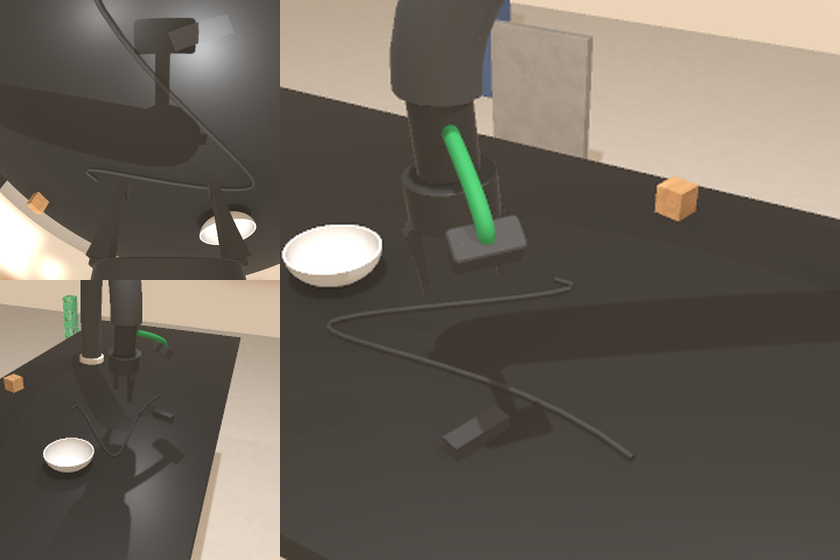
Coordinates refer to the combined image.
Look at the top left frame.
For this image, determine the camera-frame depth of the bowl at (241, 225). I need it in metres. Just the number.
0.267
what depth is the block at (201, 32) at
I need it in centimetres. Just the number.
12.4
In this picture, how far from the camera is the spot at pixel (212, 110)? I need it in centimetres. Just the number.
17.6
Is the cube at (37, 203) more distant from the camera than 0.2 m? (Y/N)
Y
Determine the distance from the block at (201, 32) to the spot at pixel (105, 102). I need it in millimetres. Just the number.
131
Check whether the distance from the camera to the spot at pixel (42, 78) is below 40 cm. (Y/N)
Y
